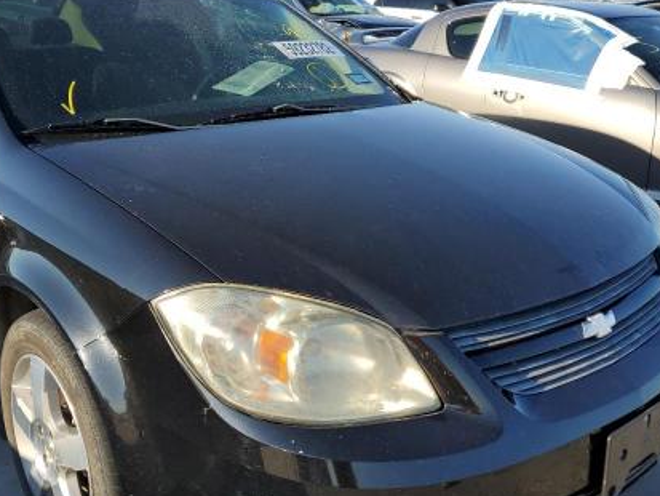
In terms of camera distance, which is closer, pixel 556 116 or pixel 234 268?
pixel 234 268

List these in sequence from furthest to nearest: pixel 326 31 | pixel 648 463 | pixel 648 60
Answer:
1. pixel 648 60
2. pixel 326 31
3. pixel 648 463

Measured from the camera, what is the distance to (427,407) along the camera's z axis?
63.7 inches

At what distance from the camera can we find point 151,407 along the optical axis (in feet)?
5.49

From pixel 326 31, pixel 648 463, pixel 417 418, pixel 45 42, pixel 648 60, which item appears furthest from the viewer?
pixel 648 60

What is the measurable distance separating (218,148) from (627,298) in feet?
3.76

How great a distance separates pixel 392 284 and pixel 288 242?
25cm

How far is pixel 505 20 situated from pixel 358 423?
488 cm

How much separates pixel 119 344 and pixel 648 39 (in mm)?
4757

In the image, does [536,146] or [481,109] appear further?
[481,109]

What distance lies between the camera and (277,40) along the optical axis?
3019 millimetres

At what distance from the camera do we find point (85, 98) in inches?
93.8

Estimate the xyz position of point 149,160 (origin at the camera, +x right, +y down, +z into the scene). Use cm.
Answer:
(-48, -23, 211)

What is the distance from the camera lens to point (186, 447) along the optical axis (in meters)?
1.64

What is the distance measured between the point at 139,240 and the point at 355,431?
623mm

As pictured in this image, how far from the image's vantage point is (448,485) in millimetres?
1564

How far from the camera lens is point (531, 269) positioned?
1.86 meters

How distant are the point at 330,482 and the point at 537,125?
4.33 m

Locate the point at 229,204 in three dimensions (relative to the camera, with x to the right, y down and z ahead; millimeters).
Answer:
(-240, -105, 1910)

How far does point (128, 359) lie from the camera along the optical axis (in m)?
1.71

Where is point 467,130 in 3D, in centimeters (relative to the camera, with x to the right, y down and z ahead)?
(46, -40, 275)

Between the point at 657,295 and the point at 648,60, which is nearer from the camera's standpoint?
the point at 657,295

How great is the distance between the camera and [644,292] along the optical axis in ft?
6.95
